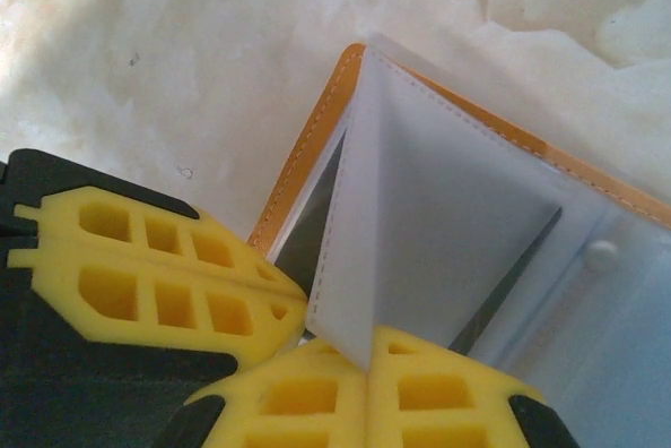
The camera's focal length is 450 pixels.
Prompt: Suppose the translucent sleeve page at (428, 210) and the card at (306, 233) swapped positions. From the camera's view, which side of the card at (306, 233) would the translucent sleeve page at (428, 210) sit on, right or left?
Response: Left.

Prompt: If I want to set a napkin beside the card at (306, 233) on the side facing the translucent sleeve page at (428, 210), which side of the card at (306, 233) is that in the image, left or right?
Response: Right.

